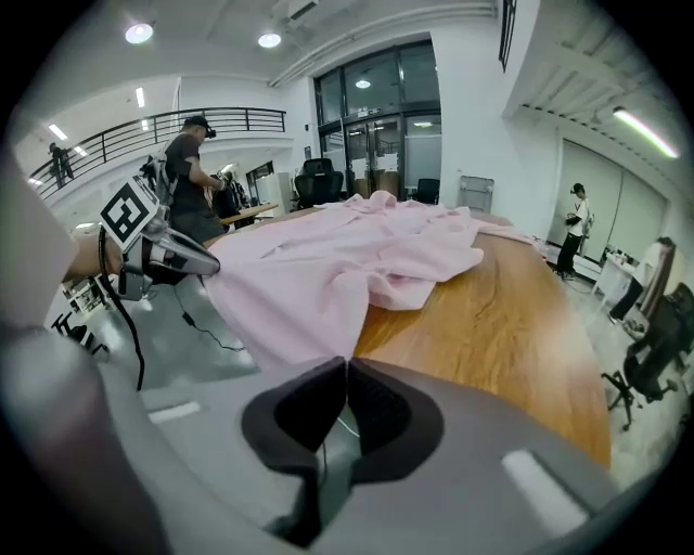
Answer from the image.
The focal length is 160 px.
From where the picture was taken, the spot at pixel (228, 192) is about 1.3 meters away.
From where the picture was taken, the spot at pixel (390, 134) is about 3.1 meters away.
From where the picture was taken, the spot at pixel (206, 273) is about 0.2 meters away.
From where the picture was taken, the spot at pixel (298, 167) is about 4.7 meters away.
